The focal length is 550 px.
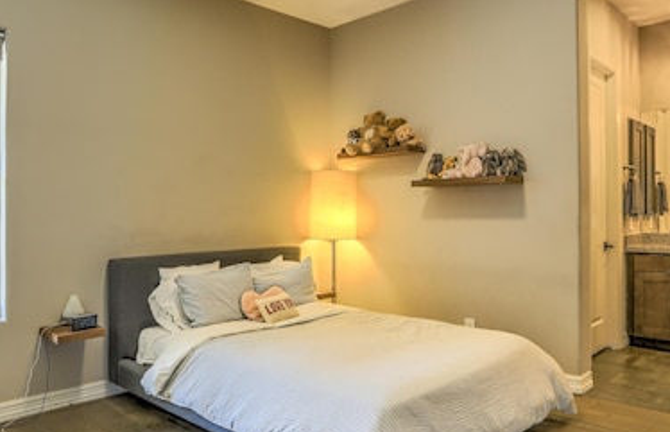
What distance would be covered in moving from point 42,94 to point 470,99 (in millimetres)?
3019

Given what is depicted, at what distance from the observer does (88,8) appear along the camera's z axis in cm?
349

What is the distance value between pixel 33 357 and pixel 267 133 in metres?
2.51

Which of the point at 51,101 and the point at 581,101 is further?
the point at 581,101

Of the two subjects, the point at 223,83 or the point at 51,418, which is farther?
the point at 223,83

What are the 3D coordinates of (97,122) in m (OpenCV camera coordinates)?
(-1.57, -0.61, 3.50)

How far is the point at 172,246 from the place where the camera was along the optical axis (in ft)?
12.9

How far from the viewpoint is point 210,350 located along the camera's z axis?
9.66 feet

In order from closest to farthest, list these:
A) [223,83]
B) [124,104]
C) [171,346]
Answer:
1. [171,346]
2. [124,104]
3. [223,83]

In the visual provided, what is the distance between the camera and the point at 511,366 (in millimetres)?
2917

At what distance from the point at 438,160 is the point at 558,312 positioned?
4.64 feet

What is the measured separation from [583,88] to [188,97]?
2.72 metres

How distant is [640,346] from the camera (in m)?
5.36

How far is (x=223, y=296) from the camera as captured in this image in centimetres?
349

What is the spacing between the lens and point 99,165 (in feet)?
11.5

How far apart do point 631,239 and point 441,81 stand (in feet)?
8.13

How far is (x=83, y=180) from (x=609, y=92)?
14.5ft

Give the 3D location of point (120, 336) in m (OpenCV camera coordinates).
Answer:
(-1.40, 0.79, 3.45)

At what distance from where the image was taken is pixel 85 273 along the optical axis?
342 cm

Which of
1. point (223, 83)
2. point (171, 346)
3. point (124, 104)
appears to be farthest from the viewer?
point (223, 83)

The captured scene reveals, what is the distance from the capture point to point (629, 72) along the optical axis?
5.50 m

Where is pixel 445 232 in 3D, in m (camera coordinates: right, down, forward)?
(0.85, 0.13, 4.51)

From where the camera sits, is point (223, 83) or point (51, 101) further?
point (223, 83)
